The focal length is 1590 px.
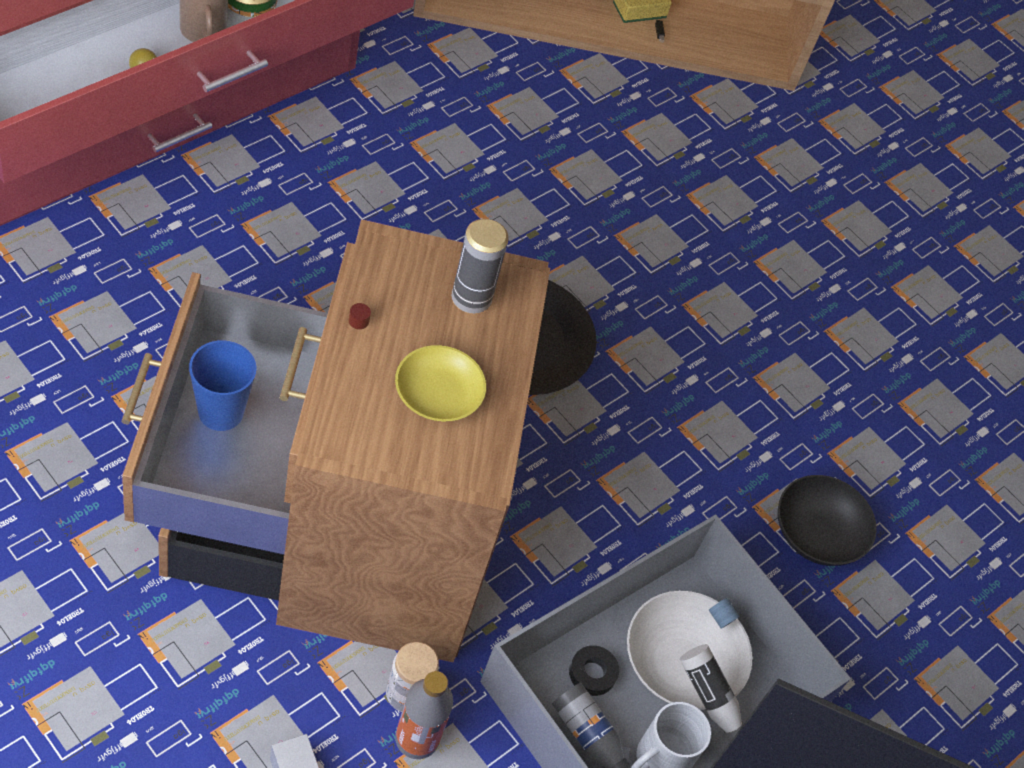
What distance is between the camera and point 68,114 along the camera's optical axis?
221.2cm

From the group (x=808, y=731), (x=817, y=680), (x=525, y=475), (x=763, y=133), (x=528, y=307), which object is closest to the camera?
(x=808, y=731)

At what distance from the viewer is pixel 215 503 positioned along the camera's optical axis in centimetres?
203.9

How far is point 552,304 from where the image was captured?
8.620 feet

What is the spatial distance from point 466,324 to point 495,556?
45.6cm

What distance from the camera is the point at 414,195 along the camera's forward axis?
8.922 ft

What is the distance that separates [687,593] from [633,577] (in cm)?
8.8

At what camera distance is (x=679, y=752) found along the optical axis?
222.3 cm

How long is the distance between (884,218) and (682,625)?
3.132 feet

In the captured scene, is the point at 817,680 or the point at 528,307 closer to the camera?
the point at 528,307

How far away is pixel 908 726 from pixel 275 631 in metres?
0.923

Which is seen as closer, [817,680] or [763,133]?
[817,680]

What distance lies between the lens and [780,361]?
8.710 feet

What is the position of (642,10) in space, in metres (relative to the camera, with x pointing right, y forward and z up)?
(0.247, 3.013, 0.706)

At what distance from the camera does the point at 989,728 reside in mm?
2336

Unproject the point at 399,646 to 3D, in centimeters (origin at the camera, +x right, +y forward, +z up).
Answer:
(-15.7, 223.1, -36.7)

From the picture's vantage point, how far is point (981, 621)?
243.7cm
